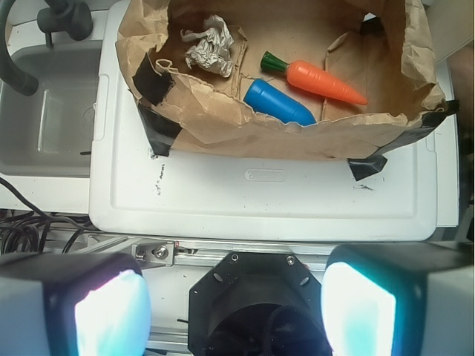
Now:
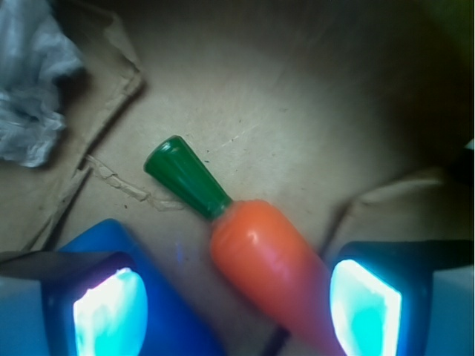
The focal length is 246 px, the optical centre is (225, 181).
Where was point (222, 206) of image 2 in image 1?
[287, 66]
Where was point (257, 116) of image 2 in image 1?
[285, 42]
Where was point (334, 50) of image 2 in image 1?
[301, 12]
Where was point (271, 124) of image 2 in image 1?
[290, 43]
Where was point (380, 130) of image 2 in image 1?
[328, 31]
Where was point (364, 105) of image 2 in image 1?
[319, 25]
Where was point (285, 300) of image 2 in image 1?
[315, 82]
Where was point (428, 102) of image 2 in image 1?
[339, 14]
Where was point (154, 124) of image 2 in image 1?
[254, 56]
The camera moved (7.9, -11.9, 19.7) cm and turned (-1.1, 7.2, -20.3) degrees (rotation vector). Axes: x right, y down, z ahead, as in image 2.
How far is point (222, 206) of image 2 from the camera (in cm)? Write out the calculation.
Match in image 1: (287, 66)
Lens distortion: small
Without the rotation = (287, 66) rotated by (1.1, -7.2, 20.3) degrees = (292, 87)
Shift in y = 87 - 206 = -119 px
Pixels from centre = 87 - 181 = -94 px
Depth = (focal length × move down - pixels from centre × move ahead) / shift = (246 × (-11.9) - (-94) × 19.7) / (-119) = (-2927.4 - (-1851.8)) / (-119) = -1075.6 / (-119) = 9.0 cm
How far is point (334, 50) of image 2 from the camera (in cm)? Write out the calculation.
Match in image 1: (301, 12)
Lens distortion: too large to triangulate
Estimated depth ≈ 9.5 cm
